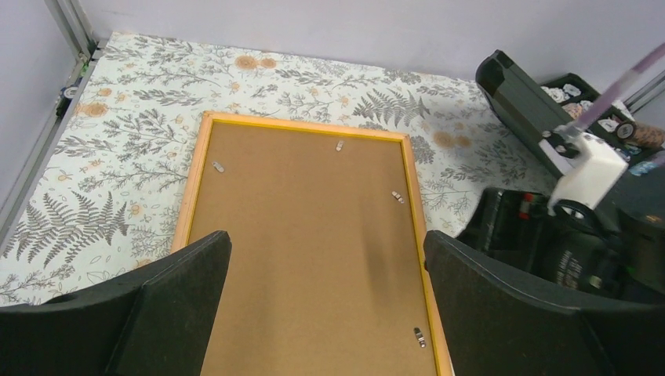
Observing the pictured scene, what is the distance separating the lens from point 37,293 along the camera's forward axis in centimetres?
36.6

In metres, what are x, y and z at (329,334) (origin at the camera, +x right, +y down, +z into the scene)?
(-0.005, 0.170, 0.402)

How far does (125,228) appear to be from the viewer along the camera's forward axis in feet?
1.38

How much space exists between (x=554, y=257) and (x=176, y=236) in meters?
0.40

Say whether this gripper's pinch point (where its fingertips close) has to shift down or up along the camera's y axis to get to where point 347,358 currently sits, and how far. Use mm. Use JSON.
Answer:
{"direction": "down", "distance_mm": 176}

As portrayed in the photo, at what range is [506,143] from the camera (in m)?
0.64

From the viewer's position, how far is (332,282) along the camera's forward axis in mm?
435

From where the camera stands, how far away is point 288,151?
52.9 centimetres

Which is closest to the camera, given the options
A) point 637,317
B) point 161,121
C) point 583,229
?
point 637,317

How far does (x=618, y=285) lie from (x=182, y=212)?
44.5 centimetres

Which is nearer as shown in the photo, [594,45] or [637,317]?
[637,317]

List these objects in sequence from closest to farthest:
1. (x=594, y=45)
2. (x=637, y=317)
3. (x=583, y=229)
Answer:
(x=637, y=317), (x=583, y=229), (x=594, y=45)

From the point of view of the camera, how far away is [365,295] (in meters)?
0.43

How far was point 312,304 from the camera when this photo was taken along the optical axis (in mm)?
416

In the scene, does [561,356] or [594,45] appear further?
[594,45]

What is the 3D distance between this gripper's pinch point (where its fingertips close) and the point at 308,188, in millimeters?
354

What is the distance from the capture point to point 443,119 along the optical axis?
0.64 m

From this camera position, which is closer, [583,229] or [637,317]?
[637,317]

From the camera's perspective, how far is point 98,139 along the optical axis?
47.8 cm

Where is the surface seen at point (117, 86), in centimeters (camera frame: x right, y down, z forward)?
(-34.8, -16.9, 53.5)

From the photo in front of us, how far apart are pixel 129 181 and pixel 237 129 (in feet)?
0.56

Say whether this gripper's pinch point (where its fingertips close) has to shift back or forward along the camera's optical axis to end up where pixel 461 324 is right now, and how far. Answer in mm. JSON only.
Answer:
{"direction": "back", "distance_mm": 41}

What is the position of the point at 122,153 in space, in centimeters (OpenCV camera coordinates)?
(-30.0, -5.5, 47.4)

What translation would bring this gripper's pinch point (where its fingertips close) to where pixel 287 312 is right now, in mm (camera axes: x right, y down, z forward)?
(-54, 128, 256)

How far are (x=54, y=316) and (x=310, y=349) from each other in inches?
14.64

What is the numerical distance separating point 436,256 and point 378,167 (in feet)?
1.38
